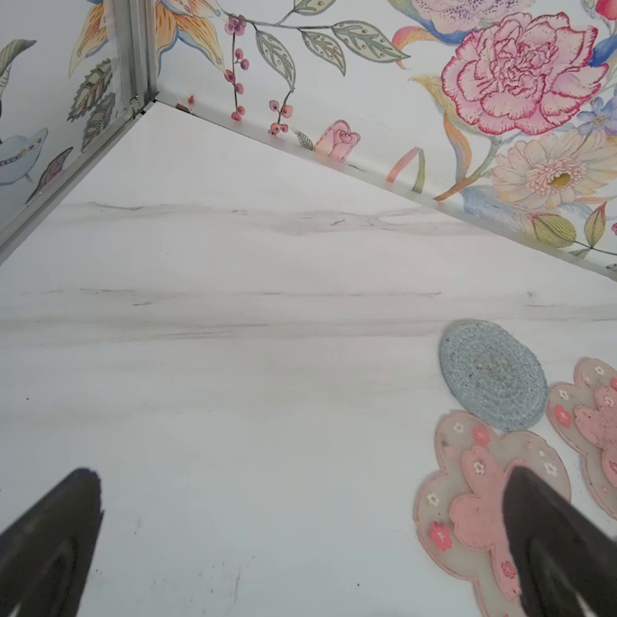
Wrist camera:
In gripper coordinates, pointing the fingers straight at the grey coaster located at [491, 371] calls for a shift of 187 mm to the right and 186 mm down.
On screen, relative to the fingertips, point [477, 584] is lower.
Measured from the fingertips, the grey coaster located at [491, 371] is 365 mm away.
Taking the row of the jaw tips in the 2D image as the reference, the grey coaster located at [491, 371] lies above it.
